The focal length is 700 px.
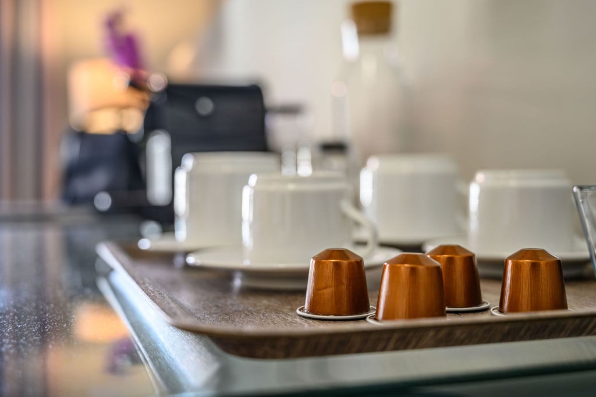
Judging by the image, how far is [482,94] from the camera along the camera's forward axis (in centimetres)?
103

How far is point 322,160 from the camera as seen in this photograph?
1.07 m

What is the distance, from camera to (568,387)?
13.6 inches

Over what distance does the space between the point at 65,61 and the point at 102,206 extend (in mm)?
2336

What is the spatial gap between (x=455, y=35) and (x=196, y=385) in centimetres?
89

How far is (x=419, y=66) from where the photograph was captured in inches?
48.0

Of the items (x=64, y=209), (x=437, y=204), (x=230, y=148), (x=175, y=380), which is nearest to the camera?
(x=175, y=380)

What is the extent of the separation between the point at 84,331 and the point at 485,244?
349mm

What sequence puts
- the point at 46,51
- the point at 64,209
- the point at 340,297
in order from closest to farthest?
1. the point at 340,297
2. the point at 64,209
3. the point at 46,51

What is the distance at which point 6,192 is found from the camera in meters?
3.74

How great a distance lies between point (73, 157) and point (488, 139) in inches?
68.4

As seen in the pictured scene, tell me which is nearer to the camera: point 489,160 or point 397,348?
point 397,348

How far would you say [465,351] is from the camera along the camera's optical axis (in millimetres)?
364

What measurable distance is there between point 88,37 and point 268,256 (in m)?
3.61

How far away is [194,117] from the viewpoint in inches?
55.3

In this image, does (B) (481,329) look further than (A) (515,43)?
No

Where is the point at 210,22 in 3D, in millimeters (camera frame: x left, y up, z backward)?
(417, 839, -3348)

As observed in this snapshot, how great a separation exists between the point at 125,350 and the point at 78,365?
43 mm

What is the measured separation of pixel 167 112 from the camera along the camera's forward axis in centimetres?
138

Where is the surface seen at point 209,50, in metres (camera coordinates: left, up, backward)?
(0.41, 0.69, -3.28)

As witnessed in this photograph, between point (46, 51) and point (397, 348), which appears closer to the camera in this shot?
point (397, 348)

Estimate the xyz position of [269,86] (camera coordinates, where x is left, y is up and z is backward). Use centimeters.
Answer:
(9, 36, -228)

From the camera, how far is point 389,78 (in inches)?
41.7
